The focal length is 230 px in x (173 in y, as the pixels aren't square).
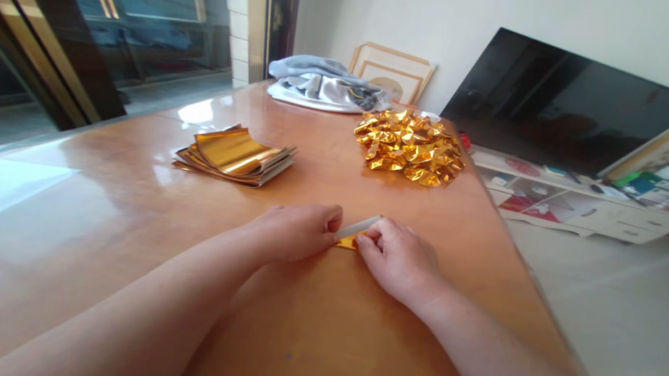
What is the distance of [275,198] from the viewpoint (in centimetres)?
39.1

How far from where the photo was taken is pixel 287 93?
0.76 meters

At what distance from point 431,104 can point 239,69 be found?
112.4 cm

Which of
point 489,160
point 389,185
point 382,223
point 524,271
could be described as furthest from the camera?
point 489,160

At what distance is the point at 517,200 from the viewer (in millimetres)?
1663

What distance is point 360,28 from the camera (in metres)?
1.19

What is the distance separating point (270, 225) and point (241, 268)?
1.94 inches

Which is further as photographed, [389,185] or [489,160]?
[489,160]

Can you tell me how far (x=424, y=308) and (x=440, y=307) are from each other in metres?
0.02

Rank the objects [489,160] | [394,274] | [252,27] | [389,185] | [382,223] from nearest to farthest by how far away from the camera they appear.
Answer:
1. [394,274]
2. [382,223]
3. [389,185]
4. [252,27]
5. [489,160]

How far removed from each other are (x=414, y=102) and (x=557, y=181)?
3.831 feet

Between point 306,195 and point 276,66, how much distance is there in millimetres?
762

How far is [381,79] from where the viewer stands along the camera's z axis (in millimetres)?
1341

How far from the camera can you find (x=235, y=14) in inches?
42.62

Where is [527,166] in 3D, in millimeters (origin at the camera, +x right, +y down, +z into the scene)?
(1312, -184, 1345)

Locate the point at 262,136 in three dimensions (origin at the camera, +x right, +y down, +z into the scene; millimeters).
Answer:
(-439, -439, 1543)

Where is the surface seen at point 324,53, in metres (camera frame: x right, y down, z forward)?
(-0.059, -1.083, 1.334)

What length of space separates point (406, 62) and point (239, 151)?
4.392 feet

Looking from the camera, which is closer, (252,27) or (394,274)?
(394,274)

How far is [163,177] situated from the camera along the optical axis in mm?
410

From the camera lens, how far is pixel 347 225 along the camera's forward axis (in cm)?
35.7

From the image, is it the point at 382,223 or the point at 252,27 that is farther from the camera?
the point at 252,27

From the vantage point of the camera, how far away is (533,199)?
1.66 meters
